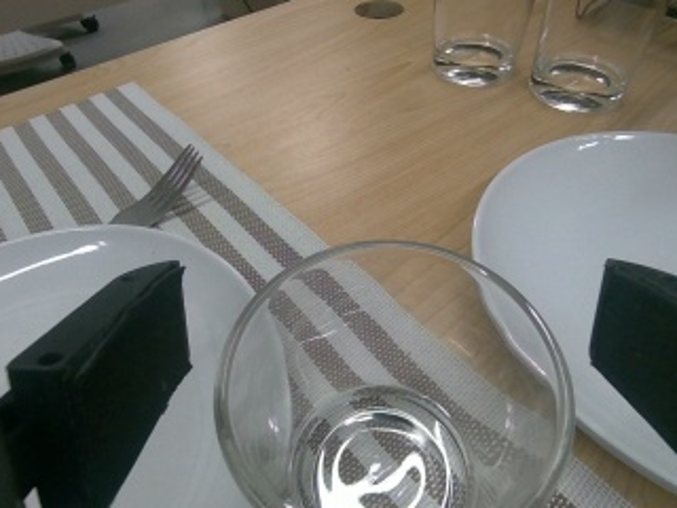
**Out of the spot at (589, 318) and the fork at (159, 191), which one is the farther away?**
the fork at (159, 191)

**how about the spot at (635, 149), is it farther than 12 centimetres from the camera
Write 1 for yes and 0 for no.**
1

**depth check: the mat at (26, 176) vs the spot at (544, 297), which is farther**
the mat at (26, 176)

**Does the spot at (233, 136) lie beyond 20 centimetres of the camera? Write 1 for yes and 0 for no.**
1

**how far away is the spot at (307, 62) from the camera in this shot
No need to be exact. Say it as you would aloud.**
thirty-eight centimetres

